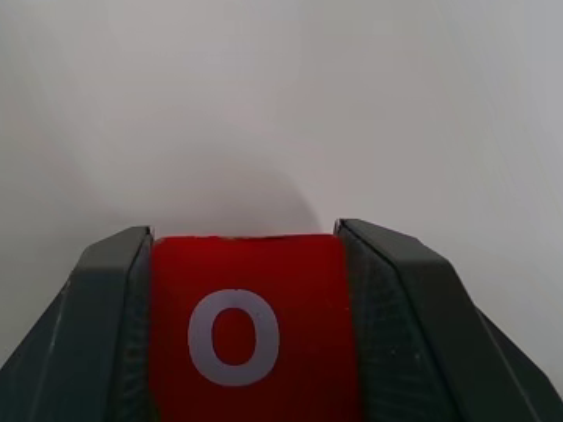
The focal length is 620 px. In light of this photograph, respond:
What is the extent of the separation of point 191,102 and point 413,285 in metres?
0.058

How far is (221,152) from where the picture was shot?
0.368ft

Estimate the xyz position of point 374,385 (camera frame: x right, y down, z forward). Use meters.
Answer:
(0.012, 0.023, 0.083)

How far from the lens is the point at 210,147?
0.367 ft

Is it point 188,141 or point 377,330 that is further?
point 188,141

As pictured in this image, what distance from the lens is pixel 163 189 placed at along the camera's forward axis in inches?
4.28

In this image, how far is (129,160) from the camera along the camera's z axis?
0.108 m

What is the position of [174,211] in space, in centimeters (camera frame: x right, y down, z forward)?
(-1.9, 0.0, 10.8)

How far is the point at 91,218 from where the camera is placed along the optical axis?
10.5 cm

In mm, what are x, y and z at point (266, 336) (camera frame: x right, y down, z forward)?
(-2, 18, 90)

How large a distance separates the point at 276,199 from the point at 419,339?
0.165 feet

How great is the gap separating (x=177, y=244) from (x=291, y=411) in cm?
3.0

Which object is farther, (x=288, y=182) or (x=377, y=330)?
(x=288, y=182)

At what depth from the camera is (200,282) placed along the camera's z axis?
0.303 ft

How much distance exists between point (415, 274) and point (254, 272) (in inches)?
1.04

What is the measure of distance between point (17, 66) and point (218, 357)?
0.215 ft

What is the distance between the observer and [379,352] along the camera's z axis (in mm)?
80

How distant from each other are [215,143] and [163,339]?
0.130 ft

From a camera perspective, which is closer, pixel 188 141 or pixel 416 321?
pixel 416 321

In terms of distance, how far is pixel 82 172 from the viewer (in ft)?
0.349

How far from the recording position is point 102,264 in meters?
0.077
